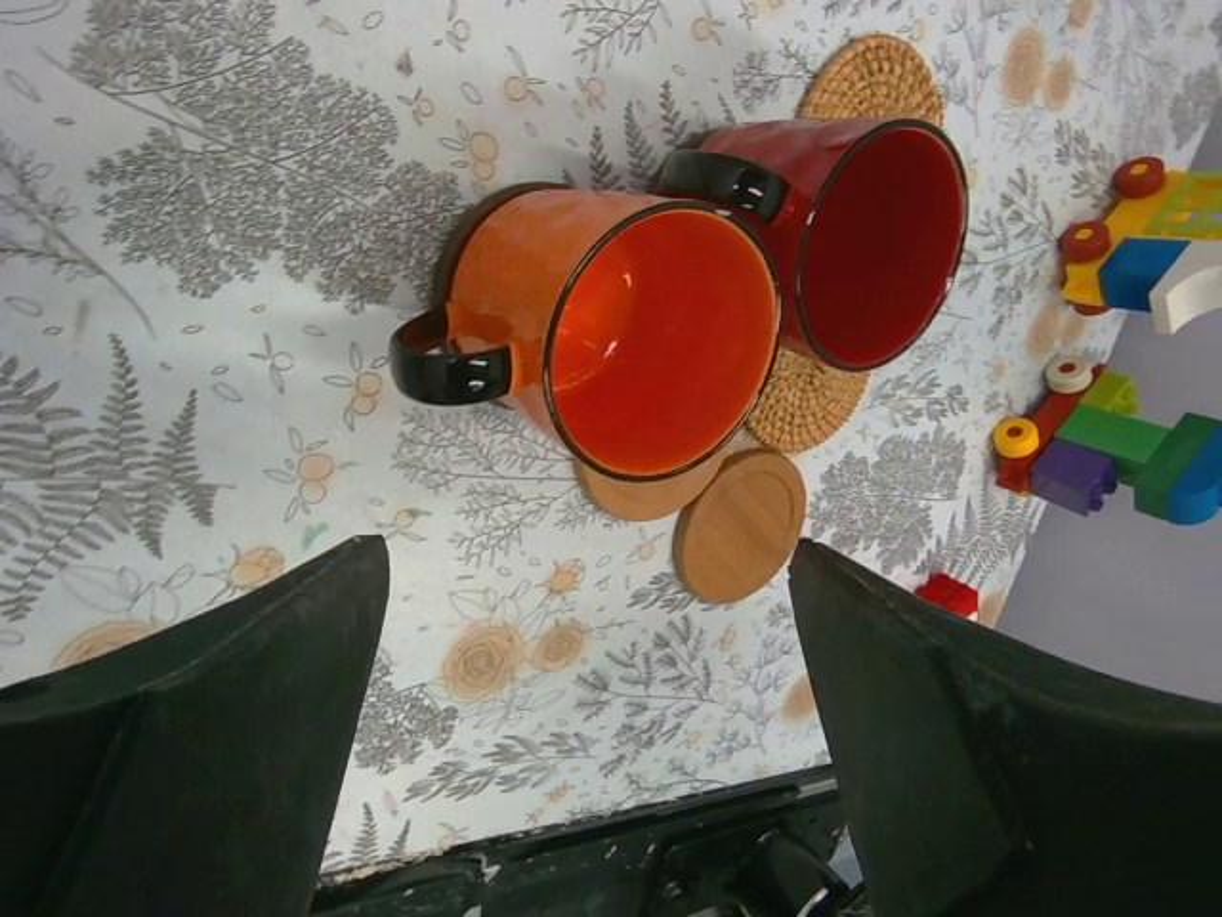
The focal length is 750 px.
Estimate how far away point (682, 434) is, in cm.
25.8
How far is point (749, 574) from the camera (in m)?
0.424
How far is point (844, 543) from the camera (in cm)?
47.5
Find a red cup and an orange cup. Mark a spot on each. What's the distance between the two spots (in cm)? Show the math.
Red cup: at (854, 201), depth ≈ 31.3 cm
Orange cup: at (613, 314), depth ≈ 30.6 cm
Difference across the image ≈ 11.3 cm
Depth difference = 31.3 - 30.6 = 0.7 cm
Total distance = sqrt(difference across the image^2 + depth difference^2) = sqrt(11.3^2 + 0.7^2) = 11.3 cm
